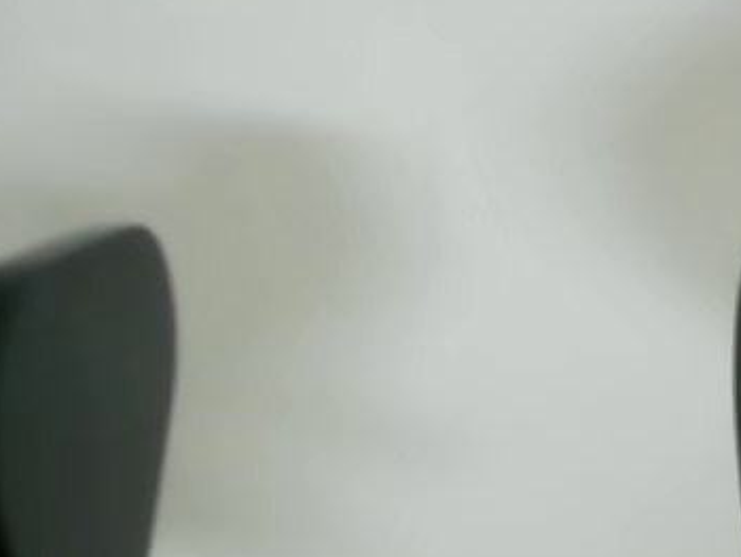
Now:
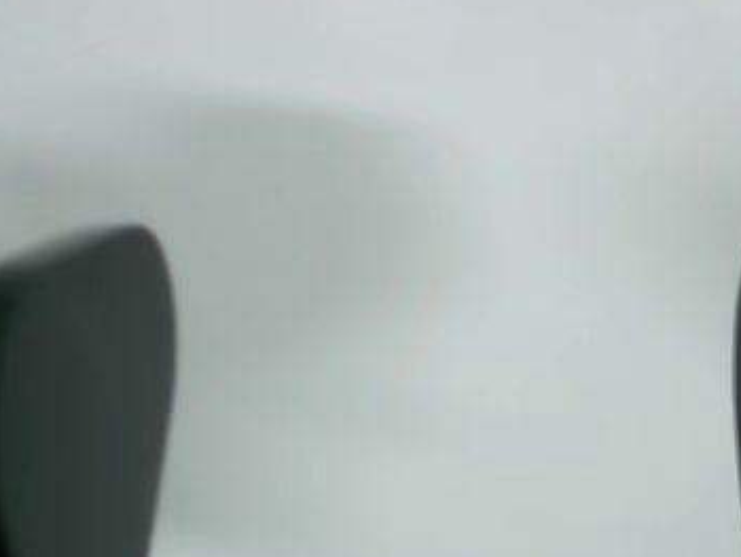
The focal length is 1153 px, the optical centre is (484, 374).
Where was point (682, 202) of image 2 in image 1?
out of view
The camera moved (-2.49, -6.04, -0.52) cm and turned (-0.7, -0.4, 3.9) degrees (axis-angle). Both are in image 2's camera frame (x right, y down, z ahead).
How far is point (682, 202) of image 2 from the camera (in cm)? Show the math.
Same point in image 1: out of view, so can't triangulate
Depth by eye: about 17.1 cm
